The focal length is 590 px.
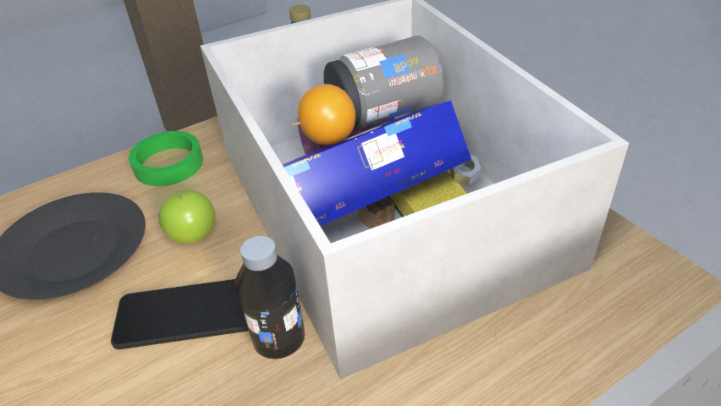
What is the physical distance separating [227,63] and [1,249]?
346 millimetres

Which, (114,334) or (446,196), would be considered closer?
(114,334)

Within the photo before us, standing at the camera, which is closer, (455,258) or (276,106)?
(455,258)

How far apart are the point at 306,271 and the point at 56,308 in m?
0.30

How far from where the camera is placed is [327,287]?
47.6 centimetres

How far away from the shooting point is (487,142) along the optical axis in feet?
2.43

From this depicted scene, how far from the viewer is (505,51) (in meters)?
2.72

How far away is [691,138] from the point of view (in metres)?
2.15

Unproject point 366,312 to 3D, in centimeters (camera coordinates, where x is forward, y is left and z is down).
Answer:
(51.4, -0.5, 9.5)

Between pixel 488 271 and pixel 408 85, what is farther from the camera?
pixel 408 85

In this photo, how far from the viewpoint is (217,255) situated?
0.69 metres

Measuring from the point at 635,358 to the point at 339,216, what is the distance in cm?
31.8

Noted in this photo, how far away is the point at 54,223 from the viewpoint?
2.420ft

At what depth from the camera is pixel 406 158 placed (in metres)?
0.63

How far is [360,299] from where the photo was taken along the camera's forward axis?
1.640 ft

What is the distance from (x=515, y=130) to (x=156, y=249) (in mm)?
443

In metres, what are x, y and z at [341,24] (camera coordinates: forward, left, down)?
(0.780, 0.025, -0.237)
